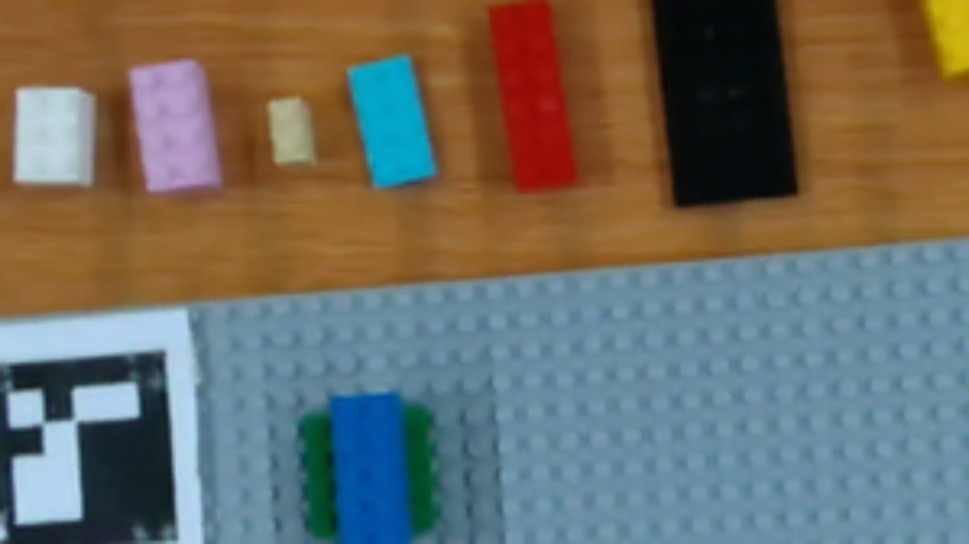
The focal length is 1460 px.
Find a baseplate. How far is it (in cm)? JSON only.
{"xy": [815, 464], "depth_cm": 37.1}
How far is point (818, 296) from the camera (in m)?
0.373
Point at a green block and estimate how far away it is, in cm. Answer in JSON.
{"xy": [319, 461], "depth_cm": 37.6}
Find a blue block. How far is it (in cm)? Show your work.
Position in the image: (384, 79)
Opposite edges: (379, 63), (405, 184)
Apparent span = √((405 − 379)² + (184 − 63)²) = 124 px
Actual span ≈ 3.2 cm
Distance from the camera = focal length × actual span / apparent span = 1460 × 3.2 / 124 = 37.7 cm
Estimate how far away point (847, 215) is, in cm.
37.5
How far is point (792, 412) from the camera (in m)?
0.372
